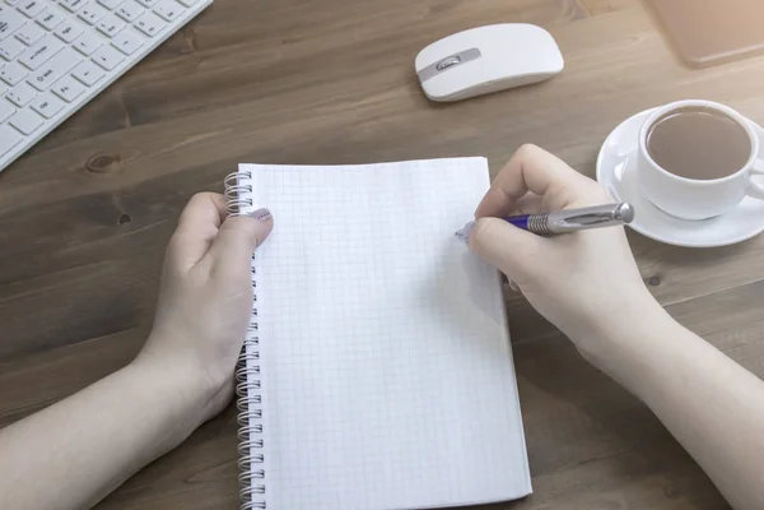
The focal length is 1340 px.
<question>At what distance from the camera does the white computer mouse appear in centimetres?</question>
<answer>97.7 centimeters</answer>
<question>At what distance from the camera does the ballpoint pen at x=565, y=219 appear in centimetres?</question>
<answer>82.0 centimeters</answer>
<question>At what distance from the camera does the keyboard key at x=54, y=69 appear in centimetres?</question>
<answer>99.2 centimeters</answer>
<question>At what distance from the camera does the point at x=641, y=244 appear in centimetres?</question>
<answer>90.4 centimeters</answer>
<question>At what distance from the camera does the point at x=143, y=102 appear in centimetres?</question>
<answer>99.7 centimeters</answer>
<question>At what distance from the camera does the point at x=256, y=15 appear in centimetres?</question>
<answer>103.6 centimeters</answer>
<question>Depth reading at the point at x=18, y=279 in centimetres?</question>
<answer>92.1 centimeters</answer>
